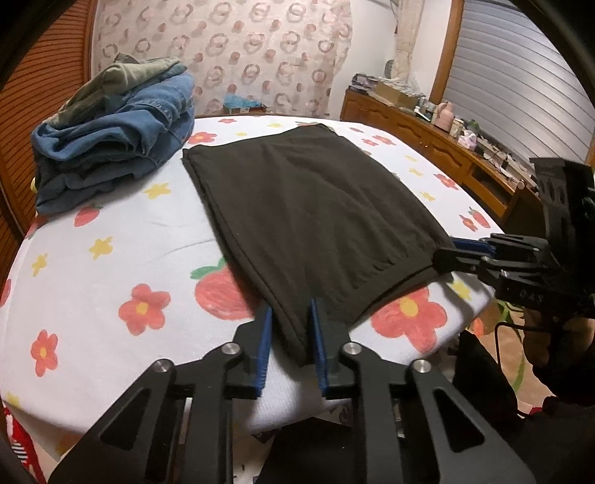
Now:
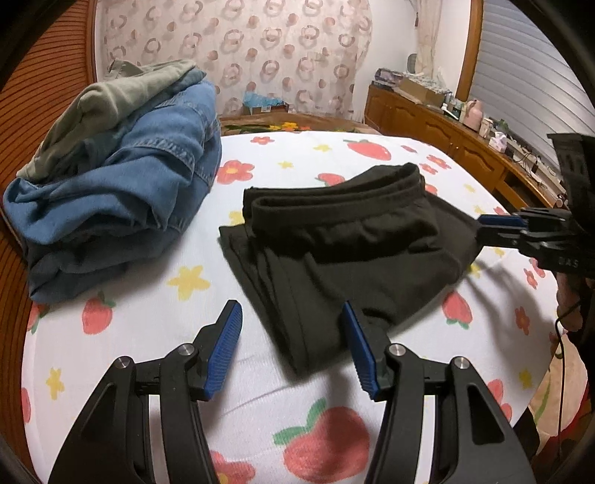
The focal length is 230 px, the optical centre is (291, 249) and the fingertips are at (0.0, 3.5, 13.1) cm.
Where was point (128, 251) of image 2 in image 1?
[119, 170]
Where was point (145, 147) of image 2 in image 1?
[143, 104]
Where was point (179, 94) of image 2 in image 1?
[166, 80]
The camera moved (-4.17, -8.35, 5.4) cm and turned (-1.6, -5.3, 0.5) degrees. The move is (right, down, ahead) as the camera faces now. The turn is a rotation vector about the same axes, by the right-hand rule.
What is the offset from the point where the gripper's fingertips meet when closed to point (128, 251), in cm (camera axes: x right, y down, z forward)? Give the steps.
Same point in image 1: (119, 170)
Lens distortion: too large to triangulate
Estimated depth ≈ 12.9 cm
Right of the camera ≈ -11.2 cm
Down from the camera ≈ 0.1 cm
From the fingertips = (right, down, depth) − fingertips = (-11.2, 0.1, 12.9) − (0.0, 3.5, 13.1) = (-11.2, -3.4, -0.2) cm
Between the fingers? no
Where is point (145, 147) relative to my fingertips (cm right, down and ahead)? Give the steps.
Same point in image 1: (143, 104)
Lens distortion: too large to triangulate
Estimated depth ≈ 11.4 cm
Right of the camera ≈ -9.3 cm
Down from the camera ≈ -6.5 cm
From the fingertips = (right, down, depth) − fingertips = (-9.3, -6.5, 11.4) − (0.0, 3.5, 13.1) = (-9.3, -10.0, -1.7) cm
Between the fingers? no
